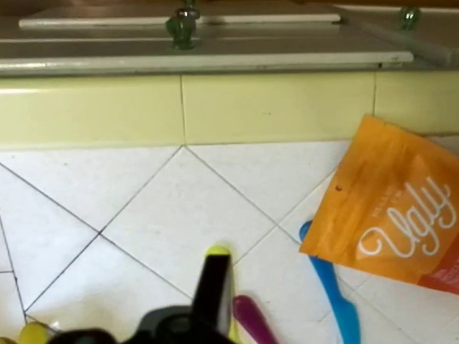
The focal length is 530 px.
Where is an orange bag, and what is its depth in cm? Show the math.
Location: (422, 223)
Edges: (400, 279), (456, 156)
Apparent span = √((456 − 400)² + (279 − 156)²) = 135 px
Real span ≈ 11.9 cm
Depth = focal length × real span ÷ apparent span = 530 × 11.9 ÷ 135 = 46.7 cm
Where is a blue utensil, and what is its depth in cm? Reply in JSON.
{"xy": [342, 307], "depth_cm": 50.3}
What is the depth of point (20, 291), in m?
0.461
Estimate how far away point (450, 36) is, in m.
0.623
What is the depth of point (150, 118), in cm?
40.4
